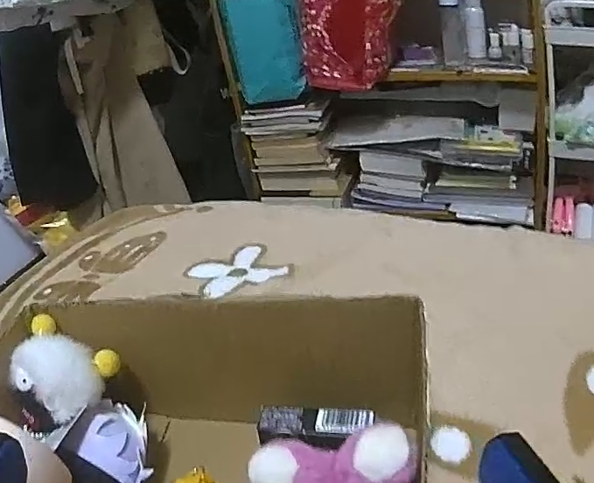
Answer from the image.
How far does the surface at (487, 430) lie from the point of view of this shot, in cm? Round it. 32 cm
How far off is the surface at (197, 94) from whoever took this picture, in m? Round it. 1.32 m
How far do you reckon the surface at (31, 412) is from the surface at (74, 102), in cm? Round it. 100 cm
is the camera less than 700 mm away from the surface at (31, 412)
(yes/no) yes
